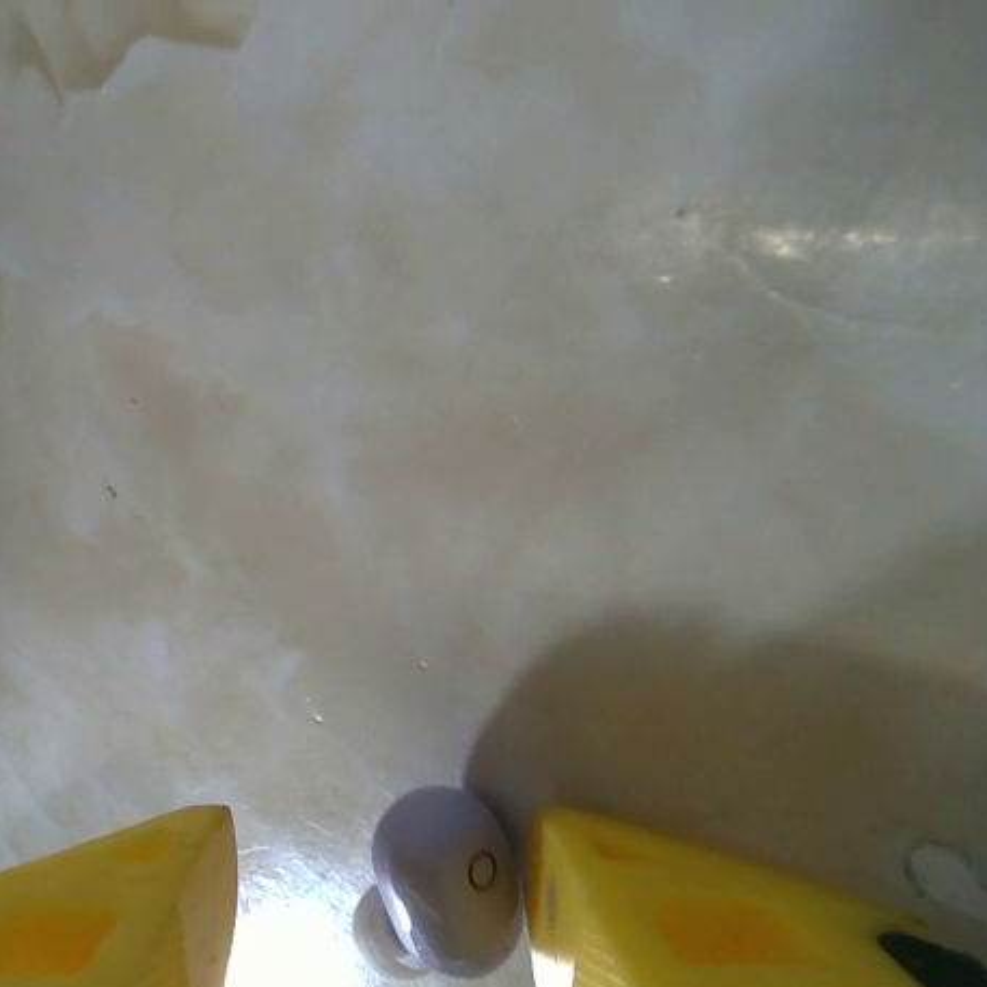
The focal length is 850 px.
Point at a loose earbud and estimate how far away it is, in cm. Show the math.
Position in the image: (445, 877)
Edge pixels: (435, 971), (450, 790)
Apparent span = √((450 - 435)² + (971 - 790)²) = 182 px
Physical span ≈ 2.0 cm
Depth = focal length × physical span / apparent span = 850 × 2.0 / 182 = 9.3 cm
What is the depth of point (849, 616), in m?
0.07
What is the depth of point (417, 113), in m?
0.08
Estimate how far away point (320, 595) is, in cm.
10.8
